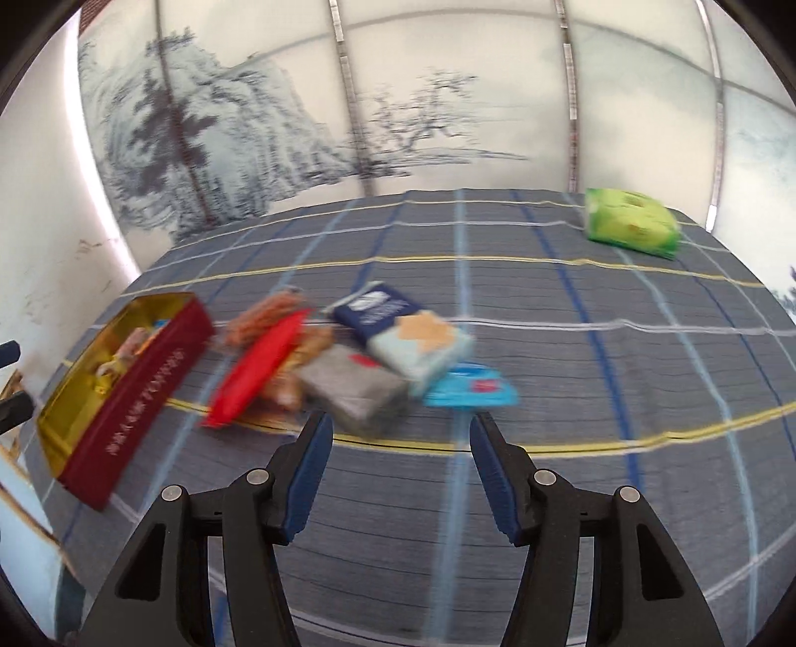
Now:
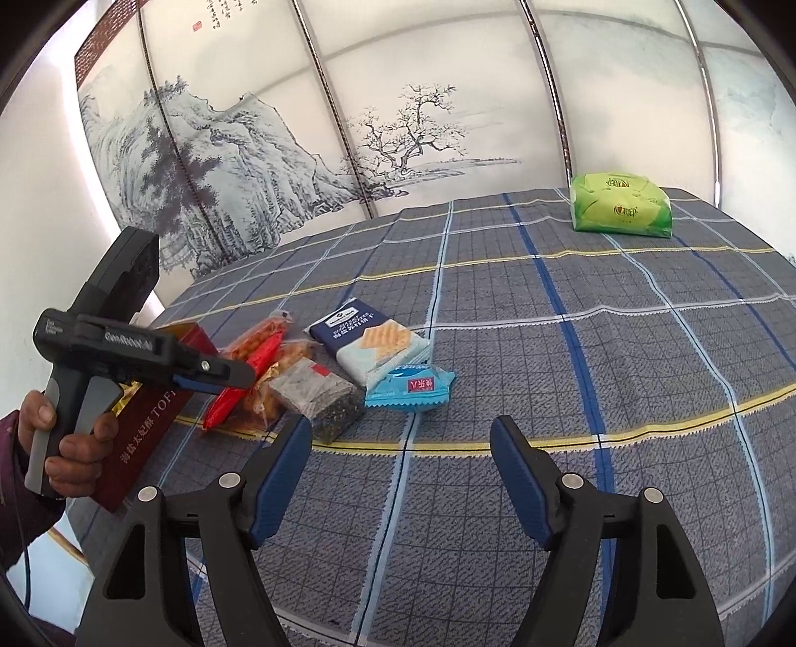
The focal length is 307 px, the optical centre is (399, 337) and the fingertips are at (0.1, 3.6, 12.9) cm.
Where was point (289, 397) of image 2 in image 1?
[330, 391]
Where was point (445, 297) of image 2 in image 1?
[473, 291]
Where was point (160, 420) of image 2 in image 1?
[153, 405]
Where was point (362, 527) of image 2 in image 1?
[422, 530]
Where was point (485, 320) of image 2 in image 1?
[517, 320]
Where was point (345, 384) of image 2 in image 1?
[398, 380]
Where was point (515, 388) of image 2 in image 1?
[556, 391]
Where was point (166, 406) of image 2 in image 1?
[159, 389]
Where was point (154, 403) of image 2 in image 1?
[145, 384]
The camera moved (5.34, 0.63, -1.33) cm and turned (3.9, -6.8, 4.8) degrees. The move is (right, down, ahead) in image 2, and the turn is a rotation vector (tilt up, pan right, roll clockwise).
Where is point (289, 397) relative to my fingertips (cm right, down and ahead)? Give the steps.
In image 1: (330, 391)
Lens distortion: small
Without the rotation = (330, 391) rotated by (-3.9, 6.8, -4.8) degrees = (372, 416)
Disparity in x = 372 - 289 = 83 px
Pixels from centre = 372 - 399 = -27 px
Depth = (focal length * move right - pixels from centre * move ahead) / disparity = (307 * 5.34 - (-27) * (-1.33)) / 83 = (1639.38 - 35.91) / 83 = 1603.47 / 83 = 19.3 cm
Right of the camera: about -7.3 cm
Down from the camera: about 4.0 cm
Offset = (right, down, depth) - fingertips = (-7.3, 4.0, 19.3) - (0.1, 3.6, 12.9) = (-7.4, 0.4, 6.4) cm
If I closed now, would that point be between the fingertips? no
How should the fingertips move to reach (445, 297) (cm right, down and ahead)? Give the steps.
In image 1: (473, 291)
Lens distortion: small
Without the rotation = (473, 291) rotated by (-3.9, 6.8, -4.8) degrees = (509, 303)
Disparity in x = 509 - 445 = 64 px
Pixels from centre = 509 - 399 = 110 px
Depth = (focal length * move right - pixels from centre * move ahead) / disparity = (307 * 5.34 - 110 * (-1.33)) / 64 = (1639.38 - (-146.3)) / 64 = 1785.68 / 64 = 27.9 cm
Right of the camera = (x - centre x) * depth / focal length = (445 - 399) * 27.9 / 307 = 4.2 cm
Down from the camera = (y - centre y) * depth / focal length = (297 - 337) * 27.9 / 307 = -3.6 cm
Offset = (right, down, depth) - fingertips = (4.2, -3.6, 27.9) - (0.1, 3.6, 12.9) = (4.1, -7.2, 15.0) cm
If I closed now, would that point be between the fingertips? no
